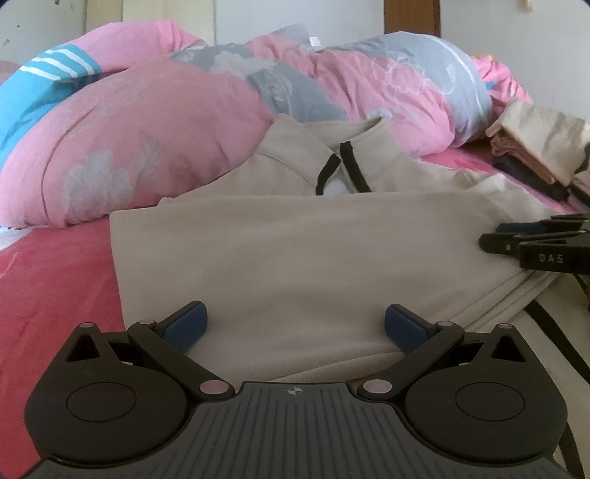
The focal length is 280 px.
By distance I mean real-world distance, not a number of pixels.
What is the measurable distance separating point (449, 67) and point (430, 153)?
0.20 meters

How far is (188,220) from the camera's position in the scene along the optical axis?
20.0 cm

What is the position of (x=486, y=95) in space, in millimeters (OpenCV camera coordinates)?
(468, -365, 485)

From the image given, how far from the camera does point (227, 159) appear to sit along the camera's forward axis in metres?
0.31

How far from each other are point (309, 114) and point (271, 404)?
351mm

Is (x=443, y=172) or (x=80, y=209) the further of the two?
(x=443, y=172)

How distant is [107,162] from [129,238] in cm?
13.8

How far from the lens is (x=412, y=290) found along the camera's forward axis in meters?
0.15

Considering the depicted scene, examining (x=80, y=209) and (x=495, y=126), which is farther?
(x=495, y=126)

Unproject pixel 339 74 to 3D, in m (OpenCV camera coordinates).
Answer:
(0.074, -0.283, 0.394)

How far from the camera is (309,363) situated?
118mm

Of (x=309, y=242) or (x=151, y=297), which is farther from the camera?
(x=309, y=242)

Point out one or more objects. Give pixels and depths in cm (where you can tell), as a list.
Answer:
- beige jacket (302, 258): 17.8 cm
- bed (48, 295)

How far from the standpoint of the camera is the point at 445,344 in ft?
0.25

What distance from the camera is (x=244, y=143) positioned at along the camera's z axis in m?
0.32

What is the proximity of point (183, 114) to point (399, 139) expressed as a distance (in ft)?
1.04

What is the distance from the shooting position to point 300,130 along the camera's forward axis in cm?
29.7

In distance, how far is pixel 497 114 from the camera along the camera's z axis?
0.52 m
